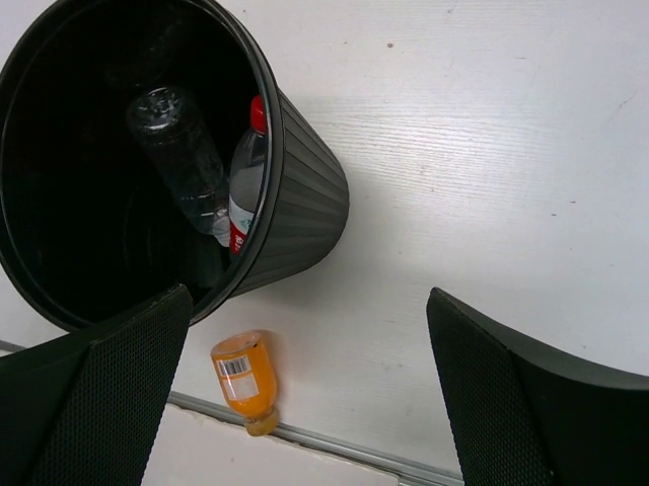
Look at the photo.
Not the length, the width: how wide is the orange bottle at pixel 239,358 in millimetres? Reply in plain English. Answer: My estimate is 63 mm.
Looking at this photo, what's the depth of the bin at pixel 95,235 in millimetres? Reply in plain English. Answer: Looks like 352 mm.
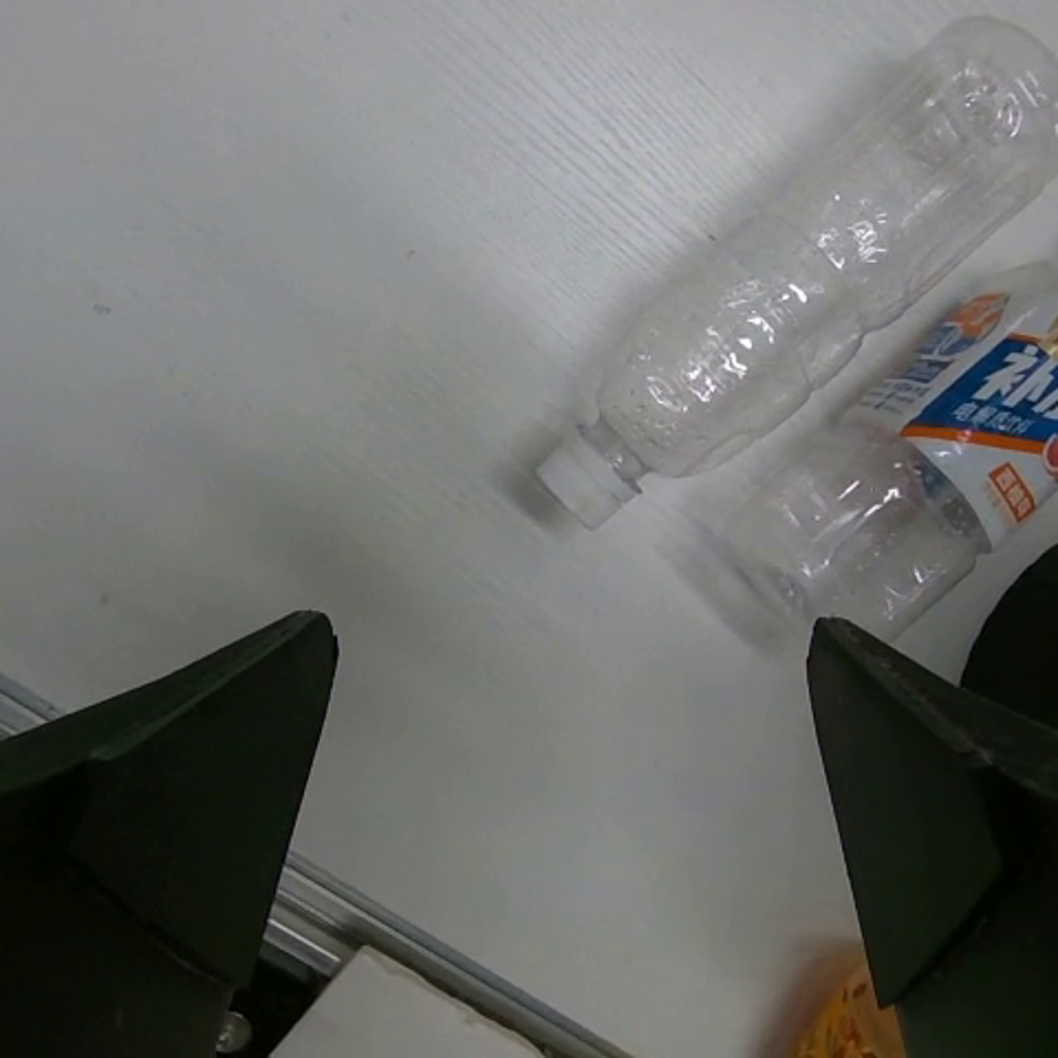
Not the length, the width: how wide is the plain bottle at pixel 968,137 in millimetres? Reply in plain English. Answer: My estimate is 57 mm.
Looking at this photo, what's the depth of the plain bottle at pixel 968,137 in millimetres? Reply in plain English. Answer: Looks like 293 mm.
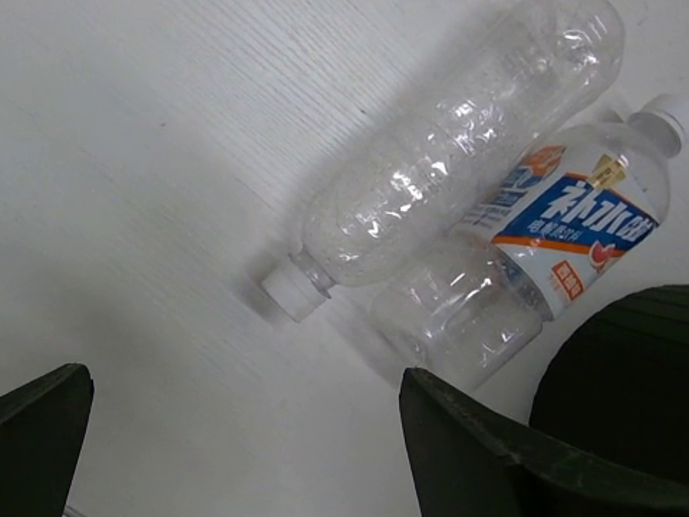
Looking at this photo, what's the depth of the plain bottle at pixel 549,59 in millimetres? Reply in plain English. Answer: Looks like 286 mm.
